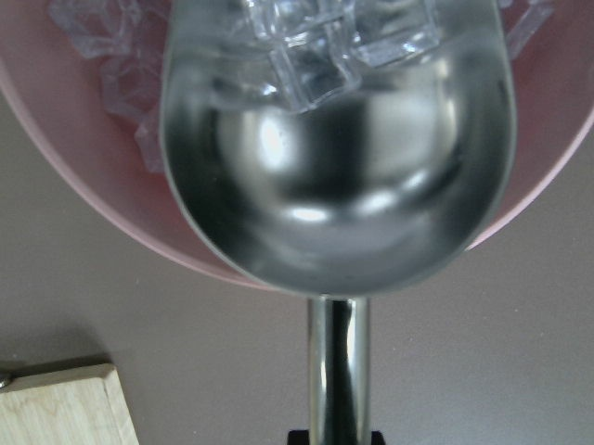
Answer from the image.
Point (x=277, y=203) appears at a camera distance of 122 millimeters.
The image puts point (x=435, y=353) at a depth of 261 millimeters.
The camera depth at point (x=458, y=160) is 121 millimeters.
